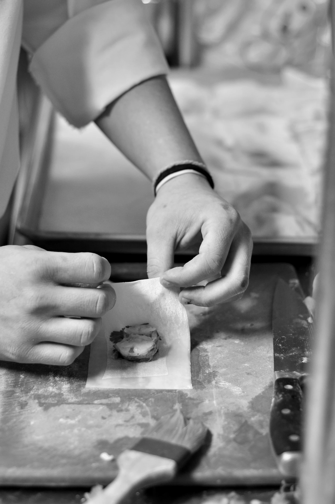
- To grasp the wonton wrapper, what opening width is needed? [millimetres] Just the number.
= 81
